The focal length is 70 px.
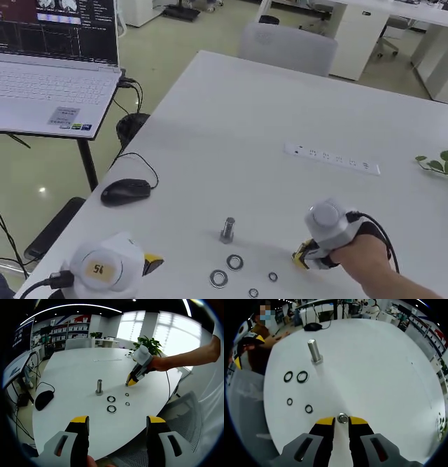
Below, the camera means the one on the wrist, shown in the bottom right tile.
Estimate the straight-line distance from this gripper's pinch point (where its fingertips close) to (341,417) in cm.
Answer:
0.5

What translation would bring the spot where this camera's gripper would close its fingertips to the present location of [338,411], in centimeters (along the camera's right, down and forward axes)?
(-0.4, -0.7, 1.5)

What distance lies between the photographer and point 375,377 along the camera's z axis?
0.172 metres

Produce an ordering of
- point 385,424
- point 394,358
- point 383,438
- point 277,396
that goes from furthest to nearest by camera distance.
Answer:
point 394,358 > point 277,396 > point 385,424 > point 383,438

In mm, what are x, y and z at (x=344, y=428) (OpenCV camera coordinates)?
(11, 85, 127)

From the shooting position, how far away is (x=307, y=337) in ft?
0.849

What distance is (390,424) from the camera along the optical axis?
0.122 meters

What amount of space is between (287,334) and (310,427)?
0.970 meters

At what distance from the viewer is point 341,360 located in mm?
194

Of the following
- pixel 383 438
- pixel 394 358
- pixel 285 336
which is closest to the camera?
pixel 383 438

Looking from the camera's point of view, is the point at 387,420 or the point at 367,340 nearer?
the point at 387,420

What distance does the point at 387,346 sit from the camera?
23.6 centimetres

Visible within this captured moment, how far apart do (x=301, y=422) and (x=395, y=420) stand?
218 mm

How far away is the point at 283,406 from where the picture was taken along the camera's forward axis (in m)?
0.142

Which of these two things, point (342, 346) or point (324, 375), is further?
point (342, 346)

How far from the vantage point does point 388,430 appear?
0.381 feet

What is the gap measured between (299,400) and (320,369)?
3.68 inches

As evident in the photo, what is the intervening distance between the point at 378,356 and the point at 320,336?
0.234 m

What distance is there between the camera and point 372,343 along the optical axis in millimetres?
235

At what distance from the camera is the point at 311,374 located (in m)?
0.176

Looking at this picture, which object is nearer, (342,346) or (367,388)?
(367,388)

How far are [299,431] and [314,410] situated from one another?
6.3cm

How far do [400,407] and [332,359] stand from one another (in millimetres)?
227

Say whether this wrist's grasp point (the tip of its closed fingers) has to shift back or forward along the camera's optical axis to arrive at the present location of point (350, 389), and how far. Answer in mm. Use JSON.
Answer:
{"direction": "forward", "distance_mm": 35}

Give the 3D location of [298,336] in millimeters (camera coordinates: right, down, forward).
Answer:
(-200, -238, 273)

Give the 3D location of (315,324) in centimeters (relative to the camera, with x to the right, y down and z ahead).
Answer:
(-11.7, -30.6, 27.3)

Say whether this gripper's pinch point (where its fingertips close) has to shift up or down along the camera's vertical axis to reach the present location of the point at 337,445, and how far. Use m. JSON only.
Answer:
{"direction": "down", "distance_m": 0.061}
